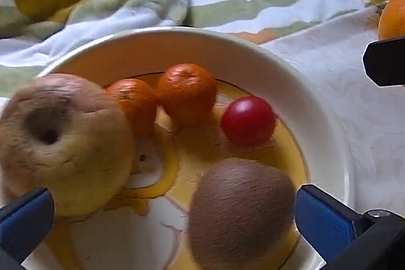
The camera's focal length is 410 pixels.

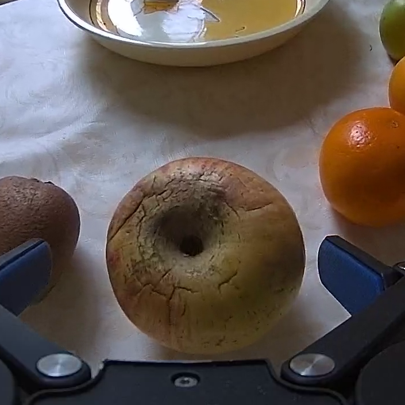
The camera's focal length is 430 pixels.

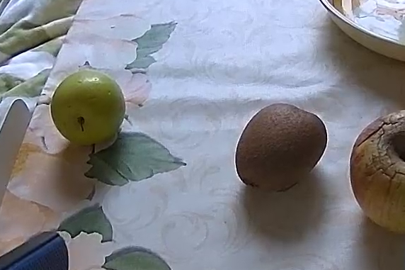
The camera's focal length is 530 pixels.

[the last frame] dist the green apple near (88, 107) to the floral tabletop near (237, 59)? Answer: 13.6 cm
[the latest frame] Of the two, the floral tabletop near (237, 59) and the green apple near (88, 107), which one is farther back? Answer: the floral tabletop
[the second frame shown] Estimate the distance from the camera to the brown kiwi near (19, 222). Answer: Close to 16.2 cm.
